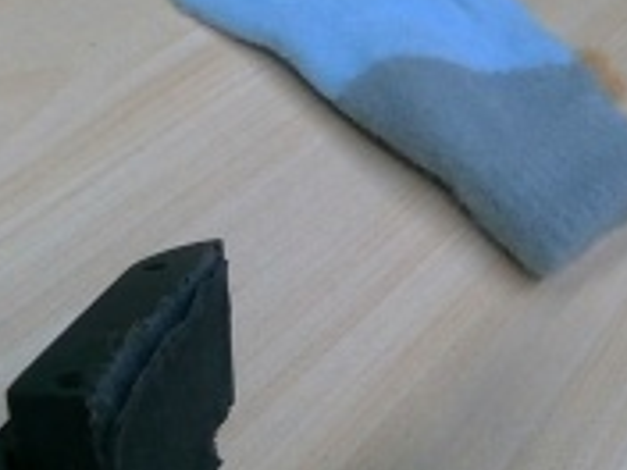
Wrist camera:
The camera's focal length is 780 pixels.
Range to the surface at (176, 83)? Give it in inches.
approximately 7.4 in
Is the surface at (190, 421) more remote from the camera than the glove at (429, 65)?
no
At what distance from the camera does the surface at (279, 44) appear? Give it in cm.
approximately 19.5 cm
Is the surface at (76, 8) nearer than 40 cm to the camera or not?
yes
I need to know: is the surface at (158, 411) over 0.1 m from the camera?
no
